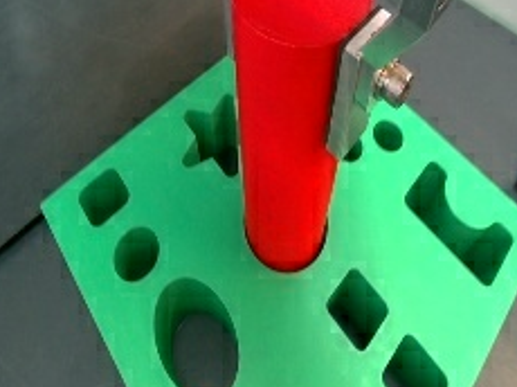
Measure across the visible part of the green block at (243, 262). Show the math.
Physical size ≈ 27.5 cm
Endpoints: (44, 209), (498, 331)
Apparent size = √((498 - 44)² + (331 - 209)²) = 470 px
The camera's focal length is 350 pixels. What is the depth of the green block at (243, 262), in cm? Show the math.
Depth = focal length × physical size / apparent size = 350 × 27.5 / 470 = 20.5 cm
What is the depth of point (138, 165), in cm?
23.7
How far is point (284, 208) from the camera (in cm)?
16.5
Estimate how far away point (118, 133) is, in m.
0.307
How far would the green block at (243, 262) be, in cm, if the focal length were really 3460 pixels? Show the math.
Depth = focal length × physical size / apparent size = 3460 × 27.5 / 470 = 202.4 cm
